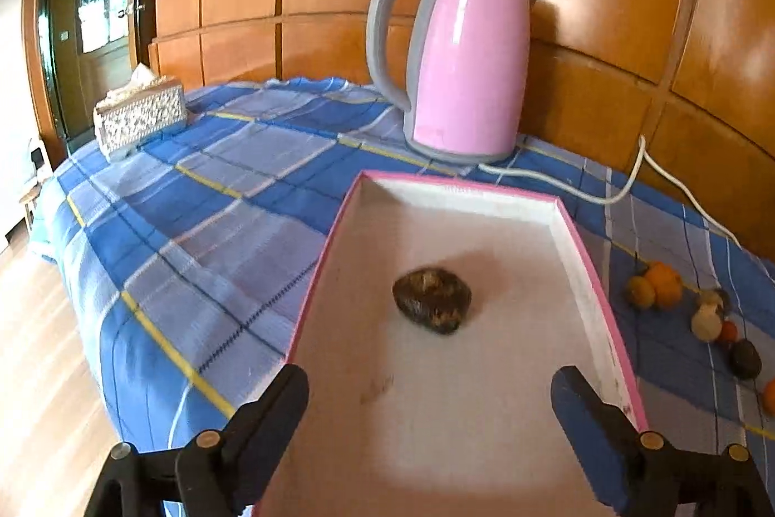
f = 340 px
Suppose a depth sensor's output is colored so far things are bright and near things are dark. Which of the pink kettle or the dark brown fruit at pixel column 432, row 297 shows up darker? the dark brown fruit
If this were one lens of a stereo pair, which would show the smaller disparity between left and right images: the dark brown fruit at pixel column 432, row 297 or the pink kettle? the pink kettle
